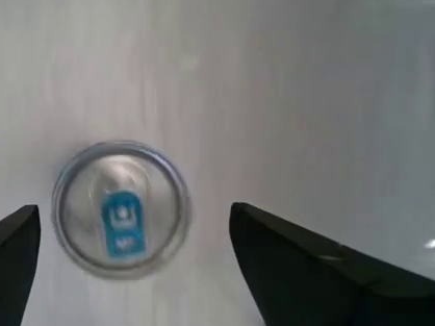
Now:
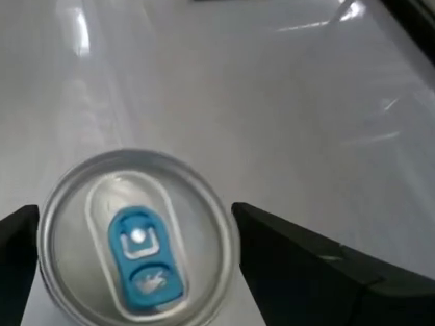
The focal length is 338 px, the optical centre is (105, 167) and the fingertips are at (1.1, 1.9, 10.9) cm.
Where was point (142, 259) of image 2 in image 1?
[122, 229]
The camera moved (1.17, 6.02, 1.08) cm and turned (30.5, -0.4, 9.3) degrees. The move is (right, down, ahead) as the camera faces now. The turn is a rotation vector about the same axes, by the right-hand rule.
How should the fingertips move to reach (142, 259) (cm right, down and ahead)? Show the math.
In image 1: (122, 229)
Lens distortion: small
With the camera's turn undone = (122, 229) rotated by (-30.5, 0.4, -9.3) degrees = (160, 453)
Disparity in y = 453 - 259 = 194 px
Pixels from centre = 453 - 167 = 286 px
Depth = (focal length * move down - pixels from centre * move ahead) / disparity = (338 * 6.02 - 286 * 1.08) / 194 = (2034.76 - 308.88) / 194 = 1725.88 / 194 = 8.9 cm
Right of the camera = (x - centre x) * depth / focal length = (142 - 105) * 8.9 / 338 = 1.0 cm
Down from the camera = (y - centre y) * depth / focal length = (259 - 167) * 8.9 / 338 = 2.4 cm
From the fingertips = (right, down, depth) - fingertips = (1.0, 2.4, 8.9) - (1.1, 1.9, 10.9) = (-0.1, 0.5, -2.0) cm
Between the fingers? yes
